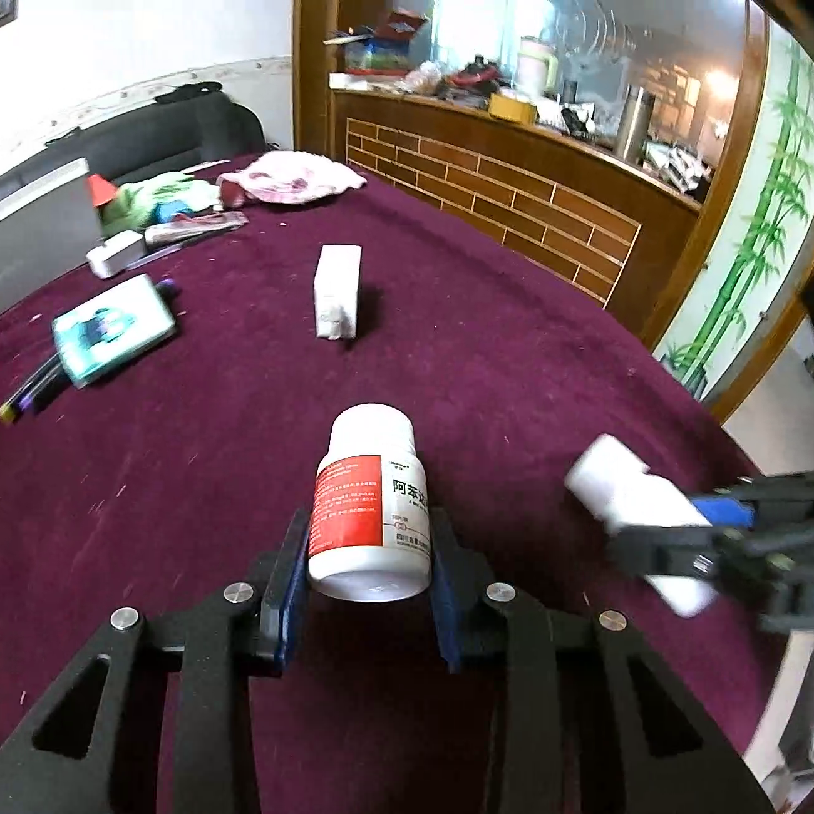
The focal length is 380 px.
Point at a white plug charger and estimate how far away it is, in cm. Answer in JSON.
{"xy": [337, 300], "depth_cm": 20.5}
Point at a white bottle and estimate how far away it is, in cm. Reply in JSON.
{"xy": [633, 501], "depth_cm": 11.7}
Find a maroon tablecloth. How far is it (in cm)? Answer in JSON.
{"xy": [239, 451], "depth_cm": 18.4}
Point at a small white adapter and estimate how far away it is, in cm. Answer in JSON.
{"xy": [117, 254], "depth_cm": 26.9}
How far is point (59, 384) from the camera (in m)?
0.20
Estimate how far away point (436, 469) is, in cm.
18.4
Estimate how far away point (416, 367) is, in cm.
22.4
